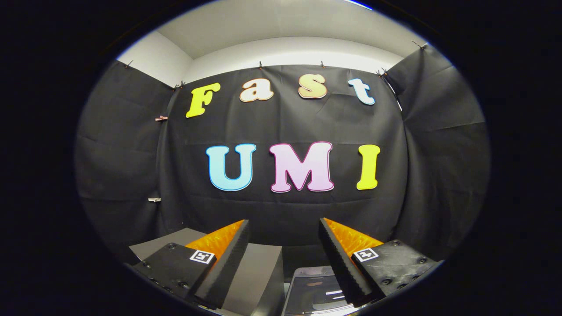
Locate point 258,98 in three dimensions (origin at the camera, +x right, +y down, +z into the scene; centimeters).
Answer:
(-13.4, -37.5, 64.8)

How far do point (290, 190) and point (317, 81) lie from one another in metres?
0.660

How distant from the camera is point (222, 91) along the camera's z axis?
65.5 centimetres

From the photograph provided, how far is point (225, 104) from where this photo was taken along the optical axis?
2.146ft

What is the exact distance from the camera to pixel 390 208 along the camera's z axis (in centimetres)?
60.8

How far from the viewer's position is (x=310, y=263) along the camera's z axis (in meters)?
0.637

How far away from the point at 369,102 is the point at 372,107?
0.042 metres

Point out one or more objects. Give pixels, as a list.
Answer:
- square marker (202, 256)
- glossy dark panel (314, 294)
- side walls (439, 166)
- grey box-like block (259, 272)
- white ceiling (281, 30)

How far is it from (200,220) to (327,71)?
121.7 centimetres

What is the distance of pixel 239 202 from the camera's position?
2.158 feet

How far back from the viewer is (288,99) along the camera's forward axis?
636 millimetres

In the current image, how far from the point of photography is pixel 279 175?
25.50 inches

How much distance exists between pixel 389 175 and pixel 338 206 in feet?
1.088

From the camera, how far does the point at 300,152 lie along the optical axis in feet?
2.095

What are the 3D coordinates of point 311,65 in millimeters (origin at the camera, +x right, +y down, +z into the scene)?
(155, -652, 634)
